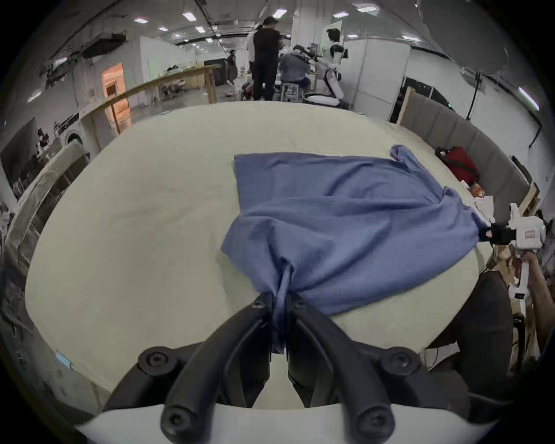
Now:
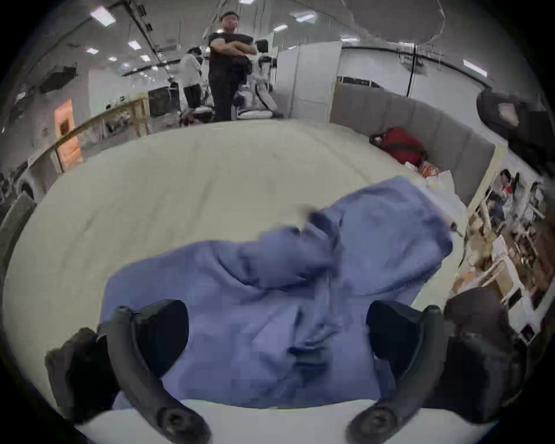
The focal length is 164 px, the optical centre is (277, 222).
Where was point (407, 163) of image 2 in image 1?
[462, 181]
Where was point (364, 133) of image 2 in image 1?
[430, 144]
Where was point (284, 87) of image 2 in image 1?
[348, 77]
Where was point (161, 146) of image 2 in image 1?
[276, 117]
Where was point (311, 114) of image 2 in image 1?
[374, 108]
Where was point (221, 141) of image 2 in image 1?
[335, 128]
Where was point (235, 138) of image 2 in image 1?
[344, 127]
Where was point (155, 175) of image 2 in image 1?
[303, 143]
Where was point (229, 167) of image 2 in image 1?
[362, 155]
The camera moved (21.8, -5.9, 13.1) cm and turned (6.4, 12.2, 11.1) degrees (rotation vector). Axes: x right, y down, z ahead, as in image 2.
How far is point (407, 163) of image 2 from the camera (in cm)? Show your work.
In image 1: (462, 181)
Lens distortion: too large to triangulate
Depth by eye ~ 56.0 cm
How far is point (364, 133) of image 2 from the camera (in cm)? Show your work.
In image 1: (430, 144)
Lens distortion: too large to triangulate
Depth by eye ~ 87.3 cm
